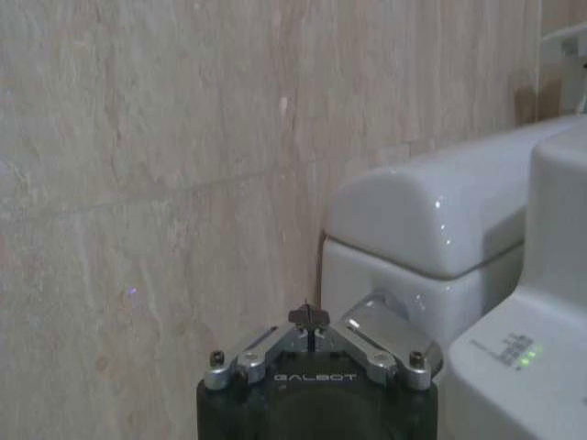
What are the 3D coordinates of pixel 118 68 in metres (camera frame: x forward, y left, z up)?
(0.240, 0.145, 0.096)

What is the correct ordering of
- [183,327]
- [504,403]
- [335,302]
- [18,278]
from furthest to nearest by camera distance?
[335,302] → [183,327] → [18,278] → [504,403]

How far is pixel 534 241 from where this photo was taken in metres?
0.20

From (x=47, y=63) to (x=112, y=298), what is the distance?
14.1 cm

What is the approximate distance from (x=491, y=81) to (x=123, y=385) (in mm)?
679

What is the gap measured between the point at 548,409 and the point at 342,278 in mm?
191

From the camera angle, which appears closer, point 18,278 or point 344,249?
point 18,278

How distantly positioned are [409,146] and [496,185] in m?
0.20

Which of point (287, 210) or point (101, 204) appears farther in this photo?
point (287, 210)

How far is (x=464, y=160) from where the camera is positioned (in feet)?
0.87

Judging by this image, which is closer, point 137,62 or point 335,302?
point 137,62

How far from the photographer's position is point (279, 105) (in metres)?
0.32

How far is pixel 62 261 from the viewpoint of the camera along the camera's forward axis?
0.750 ft

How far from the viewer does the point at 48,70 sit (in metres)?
0.22

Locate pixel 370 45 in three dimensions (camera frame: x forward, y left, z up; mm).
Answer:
(388, -95, 177)

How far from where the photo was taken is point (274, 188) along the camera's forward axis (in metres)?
0.33

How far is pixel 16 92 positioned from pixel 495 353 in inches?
13.25

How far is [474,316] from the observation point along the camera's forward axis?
23.6 cm

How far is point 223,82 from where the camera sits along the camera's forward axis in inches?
11.31

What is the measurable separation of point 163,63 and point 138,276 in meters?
0.14

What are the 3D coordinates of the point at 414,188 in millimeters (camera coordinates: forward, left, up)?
(236, -93, 22)

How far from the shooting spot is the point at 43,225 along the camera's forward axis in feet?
0.73

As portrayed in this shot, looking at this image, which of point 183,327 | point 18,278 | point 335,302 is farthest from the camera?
point 335,302
